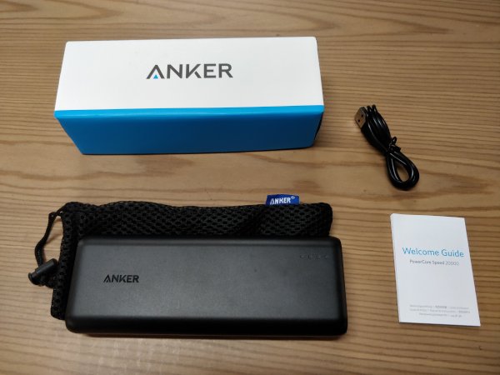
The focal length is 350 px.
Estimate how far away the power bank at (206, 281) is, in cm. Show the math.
Edges: (70, 287), (345, 287)
Real span: about 17.3 cm
Span in the image = 345 - 70 = 275 px
Depth = focal length * real span / span in the image = 350 * 17.3 / 275 = 22.0 cm
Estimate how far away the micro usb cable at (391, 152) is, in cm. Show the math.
Edges: (358, 108), (412, 188)
Real span: about 7.4 cm
Span in the image = sqrt((412 - 358)^2 + (188 - 108)^2) = 97 px
Depth = focal length * real span / span in the image = 350 * 7.4 / 97 = 26.7 cm
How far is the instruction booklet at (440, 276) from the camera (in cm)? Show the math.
Edges: (434, 216), (434, 324)
Real span: about 7.4 cm
Span in the image = 324 - 216 = 108 px
Depth = focal length * real span / span in the image = 350 * 7.4 / 108 = 24.0 cm
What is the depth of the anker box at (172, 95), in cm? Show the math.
Edges: (55, 100), (323, 95)
Real span: about 20.2 cm
Span in the image = sqrt((323 - 55)^2 + (100 - 95)^2) = 268 px
Depth = focal length * real span / span in the image = 350 * 20.2 / 268 = 26.4 cm
